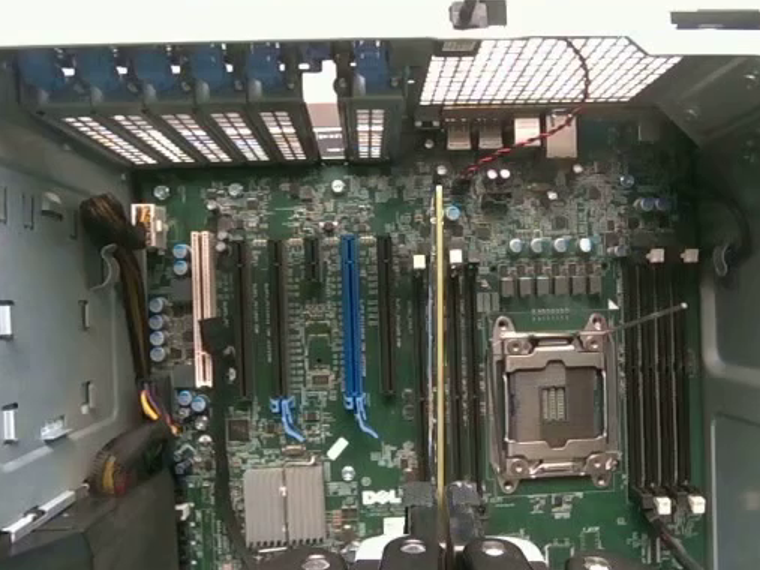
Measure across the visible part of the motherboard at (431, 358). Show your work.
True span ~ 31.2 cm
Edges: (158, 382), (696, 336)
Span in pixels = sqrt((696 - 158)**2 + (382 - 336)**2) = 540 px
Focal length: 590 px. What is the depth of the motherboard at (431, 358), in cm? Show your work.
Distance = focal length * true span / span in pixels = 590 * 31.2 / 540 = 34.1 cm
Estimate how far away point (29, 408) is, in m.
0.227
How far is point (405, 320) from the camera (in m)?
0.341
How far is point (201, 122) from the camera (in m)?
0.253
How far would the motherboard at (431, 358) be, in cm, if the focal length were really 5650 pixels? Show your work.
Distance = focal length * true span / span in pixels = 5650 * 31.2 / 540 = 326.4 cm
